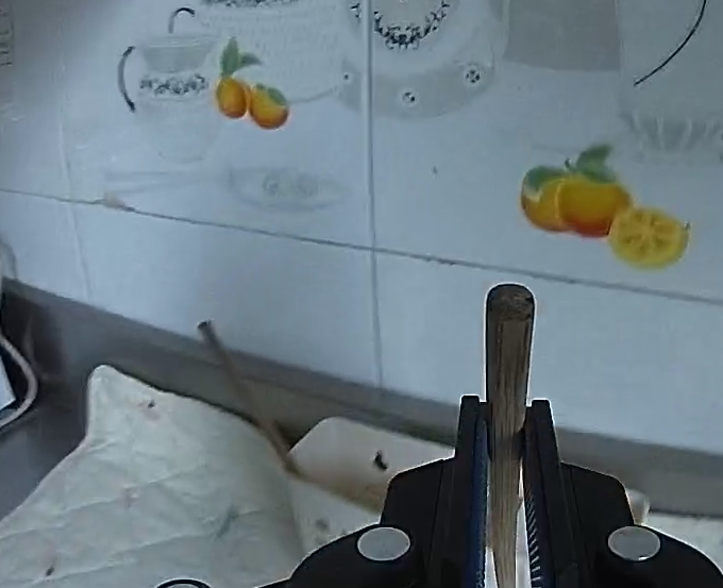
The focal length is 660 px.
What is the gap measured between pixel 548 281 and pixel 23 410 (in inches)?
23.39

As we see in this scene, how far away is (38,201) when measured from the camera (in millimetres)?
613

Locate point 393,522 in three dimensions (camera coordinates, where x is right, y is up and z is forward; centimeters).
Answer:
(0.4, -3.3, 9.1)

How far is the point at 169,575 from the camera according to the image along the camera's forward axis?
1.494 feet

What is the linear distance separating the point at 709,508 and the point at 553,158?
0.247 m

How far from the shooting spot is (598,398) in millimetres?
400

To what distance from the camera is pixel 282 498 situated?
0.522m

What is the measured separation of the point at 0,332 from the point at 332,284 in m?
0.475

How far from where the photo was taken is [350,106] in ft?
1.318

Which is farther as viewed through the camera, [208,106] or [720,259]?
[208,106]

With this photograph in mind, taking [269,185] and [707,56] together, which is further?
[269,185]

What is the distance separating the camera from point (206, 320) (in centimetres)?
54.7

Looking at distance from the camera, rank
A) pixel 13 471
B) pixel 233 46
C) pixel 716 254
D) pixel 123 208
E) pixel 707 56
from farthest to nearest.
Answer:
1. pixel 13 471
2. pixel 123 208
3. pixel 233 46
4. pixel 716 254
5. pixel 707 56

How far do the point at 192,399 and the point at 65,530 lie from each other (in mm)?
167

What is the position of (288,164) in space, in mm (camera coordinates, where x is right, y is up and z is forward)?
(-51, 87, 442)

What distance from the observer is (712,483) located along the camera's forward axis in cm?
36.3

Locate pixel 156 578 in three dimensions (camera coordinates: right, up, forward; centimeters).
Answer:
(-16.5, -21.5, 45.2)

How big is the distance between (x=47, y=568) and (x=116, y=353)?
22.4 cm

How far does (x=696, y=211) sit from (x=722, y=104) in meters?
0.062

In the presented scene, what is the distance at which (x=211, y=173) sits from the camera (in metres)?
0.480

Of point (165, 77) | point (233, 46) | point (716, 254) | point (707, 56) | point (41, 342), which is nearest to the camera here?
point (707, 56)

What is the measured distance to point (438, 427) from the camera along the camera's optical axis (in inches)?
17.48

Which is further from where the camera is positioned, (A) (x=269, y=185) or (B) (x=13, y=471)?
(B) (x=13, y=471)
